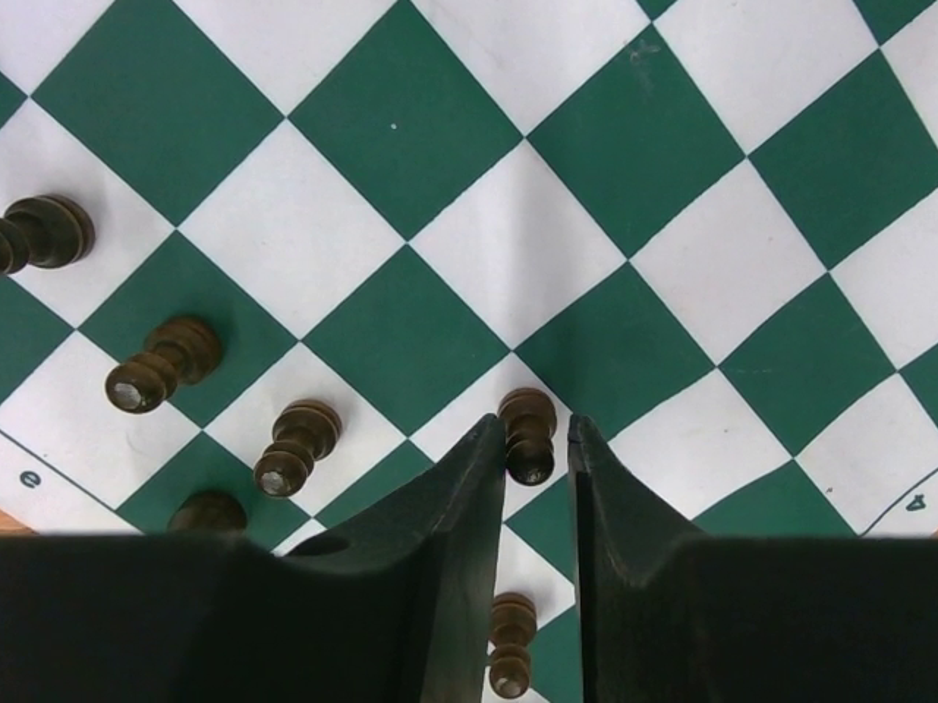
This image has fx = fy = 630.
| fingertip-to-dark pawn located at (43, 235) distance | 11.3 cm |
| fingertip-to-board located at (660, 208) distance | 6.1 cm |
